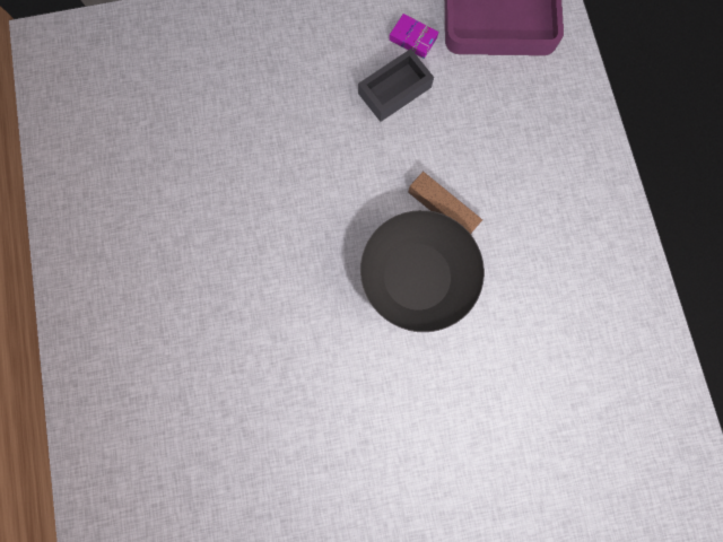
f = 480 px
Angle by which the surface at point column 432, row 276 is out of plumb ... 90°
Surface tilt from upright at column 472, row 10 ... 90°
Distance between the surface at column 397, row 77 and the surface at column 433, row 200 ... 20 centimeters
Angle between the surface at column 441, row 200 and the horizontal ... 1°
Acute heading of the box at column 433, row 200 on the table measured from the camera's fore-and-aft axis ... 50°
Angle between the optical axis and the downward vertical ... 10°
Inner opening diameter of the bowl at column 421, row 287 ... 16 centimeters
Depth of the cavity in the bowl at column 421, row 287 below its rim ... 5 centimeters
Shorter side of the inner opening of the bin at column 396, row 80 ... 4 centimeters
